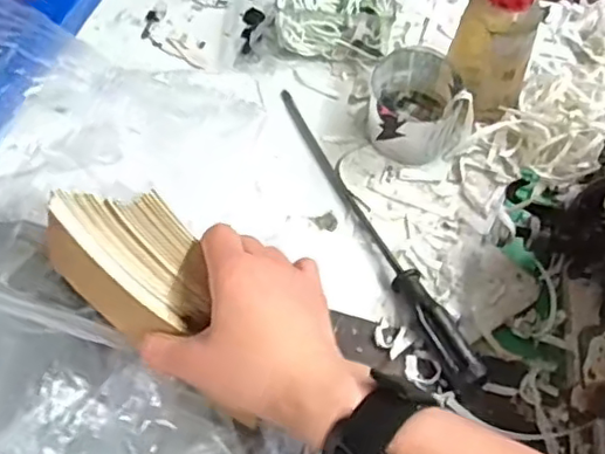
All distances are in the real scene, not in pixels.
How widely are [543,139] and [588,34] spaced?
14.1 cm

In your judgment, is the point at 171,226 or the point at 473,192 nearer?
the point at 171,226

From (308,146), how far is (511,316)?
196 mm

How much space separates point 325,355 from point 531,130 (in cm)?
29.2

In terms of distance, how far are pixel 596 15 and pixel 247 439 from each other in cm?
46.9

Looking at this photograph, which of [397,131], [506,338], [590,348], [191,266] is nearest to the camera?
[590,348]

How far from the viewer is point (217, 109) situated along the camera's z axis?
406 millimetres

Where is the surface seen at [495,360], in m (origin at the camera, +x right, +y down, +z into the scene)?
(0.123, 0.085, 0.423)

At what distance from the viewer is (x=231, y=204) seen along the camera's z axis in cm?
47.0

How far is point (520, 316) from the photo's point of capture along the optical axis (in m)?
0.435

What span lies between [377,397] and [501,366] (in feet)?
0.527

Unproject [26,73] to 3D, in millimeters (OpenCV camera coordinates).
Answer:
(-165, -92, 413)

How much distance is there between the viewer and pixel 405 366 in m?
0.419

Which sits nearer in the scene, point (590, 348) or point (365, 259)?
point (590, 348)

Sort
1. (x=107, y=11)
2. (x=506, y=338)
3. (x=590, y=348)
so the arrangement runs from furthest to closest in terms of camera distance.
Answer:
(x=107, y=11) > (x=506, y=338) > (x=590, y=348)

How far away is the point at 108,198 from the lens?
1.348ft

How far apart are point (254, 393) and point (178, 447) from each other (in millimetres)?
89

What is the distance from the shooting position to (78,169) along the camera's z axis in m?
0.419

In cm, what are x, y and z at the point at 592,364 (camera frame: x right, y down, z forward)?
(15.3, 7.2, 34.7)

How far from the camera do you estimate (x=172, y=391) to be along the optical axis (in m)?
0.390

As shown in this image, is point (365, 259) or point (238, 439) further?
point (365, 259)

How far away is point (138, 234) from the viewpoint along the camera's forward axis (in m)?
0.401

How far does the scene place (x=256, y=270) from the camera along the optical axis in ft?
1.163
